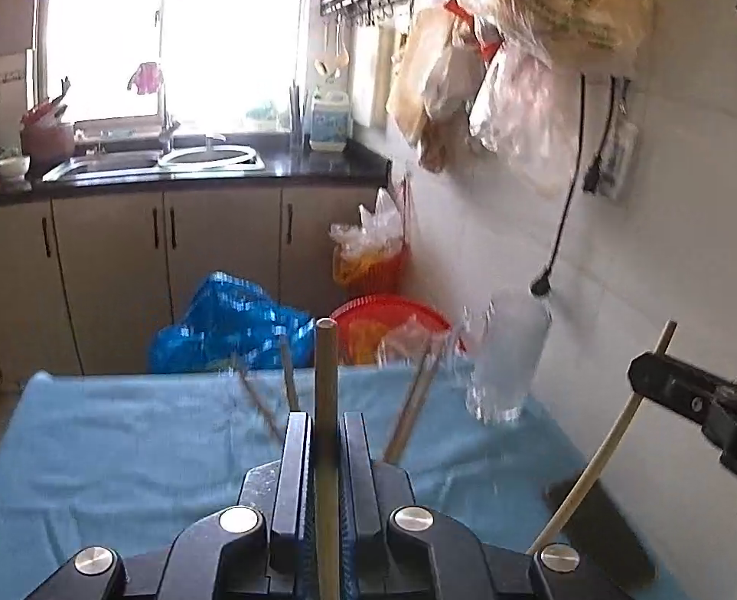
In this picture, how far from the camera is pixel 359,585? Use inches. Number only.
2.6

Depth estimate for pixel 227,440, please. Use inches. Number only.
19.8

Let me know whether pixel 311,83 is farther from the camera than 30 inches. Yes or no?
Yes.

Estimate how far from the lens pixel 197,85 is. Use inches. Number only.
67.7

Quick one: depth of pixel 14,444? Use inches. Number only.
16.3

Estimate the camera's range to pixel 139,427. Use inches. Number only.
19.3

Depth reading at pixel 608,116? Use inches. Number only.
23.7

